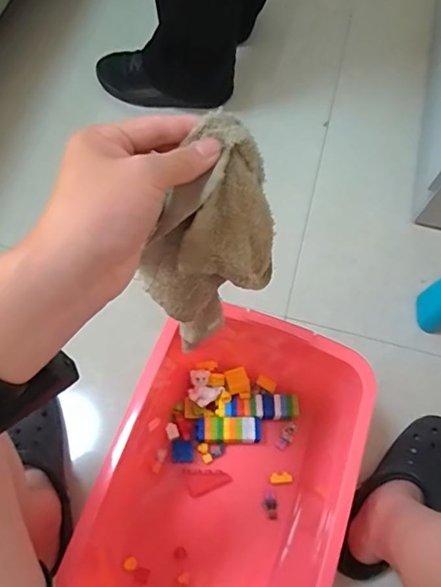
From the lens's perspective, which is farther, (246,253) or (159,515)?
(159,515)

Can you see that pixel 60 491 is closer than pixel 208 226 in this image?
No

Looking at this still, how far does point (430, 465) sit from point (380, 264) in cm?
37.2

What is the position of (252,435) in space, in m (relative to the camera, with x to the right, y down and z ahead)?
(0.047, 0.213, 0.738)

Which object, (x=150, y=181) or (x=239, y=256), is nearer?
(x=150, y=181)

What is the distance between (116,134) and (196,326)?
0.831 ft

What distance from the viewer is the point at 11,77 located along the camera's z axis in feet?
3.350

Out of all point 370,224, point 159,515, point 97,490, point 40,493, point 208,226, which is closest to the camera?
point 208,226

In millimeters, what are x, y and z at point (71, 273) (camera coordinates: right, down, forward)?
(-75, -10, 248)

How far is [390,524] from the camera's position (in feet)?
1.961

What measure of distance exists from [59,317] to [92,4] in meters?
1.120

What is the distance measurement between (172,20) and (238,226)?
0.680 metres

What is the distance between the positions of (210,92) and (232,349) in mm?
519

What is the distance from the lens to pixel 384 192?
0.976m

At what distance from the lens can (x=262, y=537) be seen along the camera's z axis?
0.720 meters

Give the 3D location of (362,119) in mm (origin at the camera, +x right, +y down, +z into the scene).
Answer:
(307, -377, 1072)

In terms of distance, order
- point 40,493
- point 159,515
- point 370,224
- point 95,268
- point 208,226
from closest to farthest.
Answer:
point 95,268, point 208,226, point 40,493, point 159,515, point 370,224

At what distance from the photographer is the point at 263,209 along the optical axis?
35.6cm

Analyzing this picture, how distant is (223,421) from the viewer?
749 mm

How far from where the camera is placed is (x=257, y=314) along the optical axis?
630 millimetres

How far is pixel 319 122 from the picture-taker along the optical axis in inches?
40.56

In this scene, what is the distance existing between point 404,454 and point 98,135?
0.662 metres

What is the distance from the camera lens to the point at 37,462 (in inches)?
26.41
